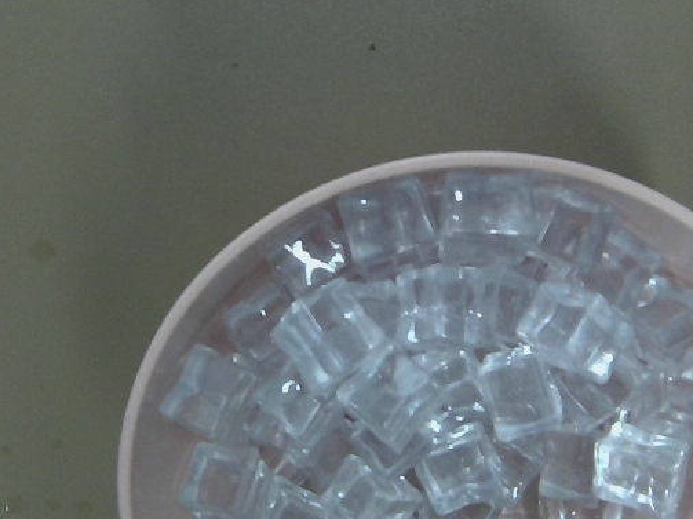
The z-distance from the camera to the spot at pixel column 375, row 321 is 20.4 cm.
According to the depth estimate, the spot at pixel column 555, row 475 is 22.0 cm from the camera.
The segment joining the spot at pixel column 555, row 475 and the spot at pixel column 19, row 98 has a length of 25.6 cm.
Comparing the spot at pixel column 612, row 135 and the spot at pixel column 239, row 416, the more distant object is the spot at pixel column 612, row 135.
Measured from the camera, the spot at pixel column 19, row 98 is 26.5 cm away.
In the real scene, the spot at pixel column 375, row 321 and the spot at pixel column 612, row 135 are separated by 12.7 cm, point to point.
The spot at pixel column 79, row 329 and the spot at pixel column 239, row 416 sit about 11.3 cm from each other.
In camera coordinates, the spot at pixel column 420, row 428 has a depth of 21.1 cm.
